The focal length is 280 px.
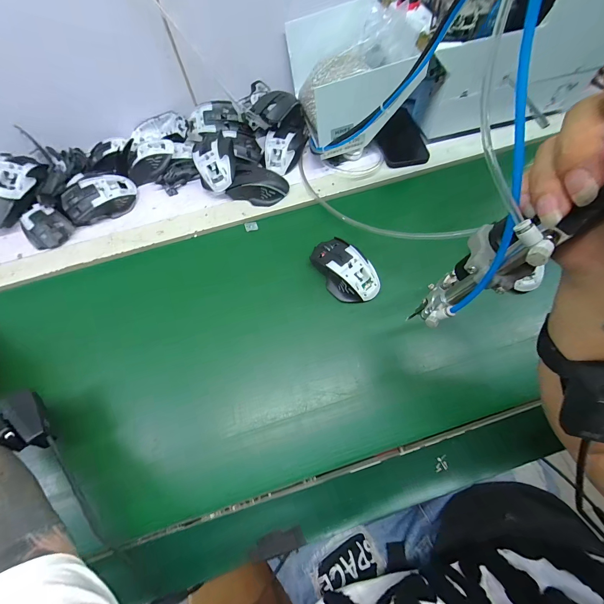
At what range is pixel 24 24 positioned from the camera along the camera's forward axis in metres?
0.472

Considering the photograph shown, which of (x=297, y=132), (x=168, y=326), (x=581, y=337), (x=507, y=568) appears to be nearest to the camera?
(x=581, y=337)

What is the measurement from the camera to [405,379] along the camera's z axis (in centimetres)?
49.0

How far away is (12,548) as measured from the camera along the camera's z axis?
0.218 meters

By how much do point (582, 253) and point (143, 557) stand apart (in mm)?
448

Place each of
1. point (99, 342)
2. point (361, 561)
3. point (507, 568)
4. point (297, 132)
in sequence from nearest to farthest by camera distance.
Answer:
point (507, 568) < point (361, 561) < point (297, 132) < point (99, 342)

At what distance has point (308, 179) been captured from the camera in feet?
1.746

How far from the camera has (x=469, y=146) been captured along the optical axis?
52.0cm

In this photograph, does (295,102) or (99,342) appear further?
(99,342)

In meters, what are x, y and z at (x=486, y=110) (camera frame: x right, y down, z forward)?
(0.304, -0.315, 0.467)

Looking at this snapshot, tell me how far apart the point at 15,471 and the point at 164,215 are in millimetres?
406

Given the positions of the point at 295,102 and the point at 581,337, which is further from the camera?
the point at 295,102

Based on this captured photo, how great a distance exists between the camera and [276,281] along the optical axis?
751 mm

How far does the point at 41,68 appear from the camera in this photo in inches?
20.38

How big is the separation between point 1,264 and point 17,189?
13.3 cm

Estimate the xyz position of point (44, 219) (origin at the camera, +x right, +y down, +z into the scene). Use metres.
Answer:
(-0.447, -0.144, 0.492)

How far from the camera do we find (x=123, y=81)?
57.6 centimetres

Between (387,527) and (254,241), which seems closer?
(387,527)

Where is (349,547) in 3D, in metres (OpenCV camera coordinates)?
(0.068, 0.352, 0.407)

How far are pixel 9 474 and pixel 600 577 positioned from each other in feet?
1.619

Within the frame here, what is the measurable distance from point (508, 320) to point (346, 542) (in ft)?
1.280

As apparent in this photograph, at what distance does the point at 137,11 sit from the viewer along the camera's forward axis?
508 millimetres

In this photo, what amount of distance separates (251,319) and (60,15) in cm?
65.8
